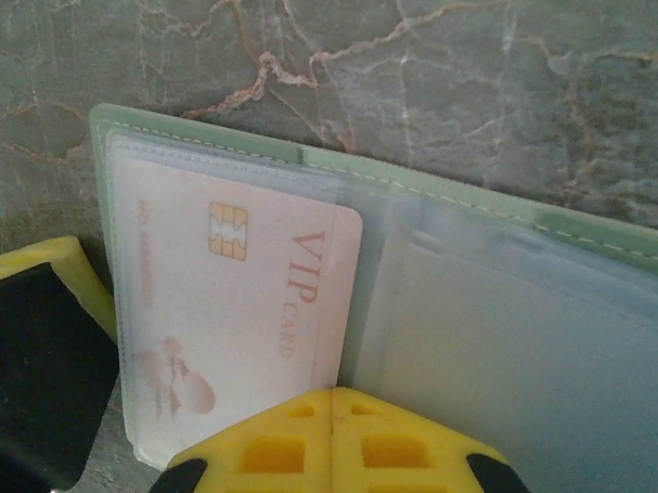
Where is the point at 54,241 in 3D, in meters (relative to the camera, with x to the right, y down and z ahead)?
(-0.081, -0.002, 0.125)

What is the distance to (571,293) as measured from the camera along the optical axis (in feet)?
0.221

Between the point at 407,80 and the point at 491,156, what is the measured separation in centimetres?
1.9

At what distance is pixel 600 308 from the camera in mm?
66

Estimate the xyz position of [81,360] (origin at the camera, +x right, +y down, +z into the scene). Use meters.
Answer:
(-0.065, 0.030, 0.111)

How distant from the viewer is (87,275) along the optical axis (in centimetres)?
11.6

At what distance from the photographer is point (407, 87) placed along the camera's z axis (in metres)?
0.073

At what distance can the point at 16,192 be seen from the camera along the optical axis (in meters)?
0.150

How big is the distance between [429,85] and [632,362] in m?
0.055

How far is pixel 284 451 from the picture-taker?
0.072m

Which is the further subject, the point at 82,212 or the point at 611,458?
the point at 82,212

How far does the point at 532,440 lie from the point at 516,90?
0.205 feet

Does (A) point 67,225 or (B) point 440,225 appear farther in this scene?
(A) point 67,225

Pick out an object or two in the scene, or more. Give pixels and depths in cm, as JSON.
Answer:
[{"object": "table", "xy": [436, 79], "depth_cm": 7.0}]

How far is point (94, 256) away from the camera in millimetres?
135

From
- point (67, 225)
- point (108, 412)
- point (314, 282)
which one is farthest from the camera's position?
point (108, 412)

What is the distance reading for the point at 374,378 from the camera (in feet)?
0.305
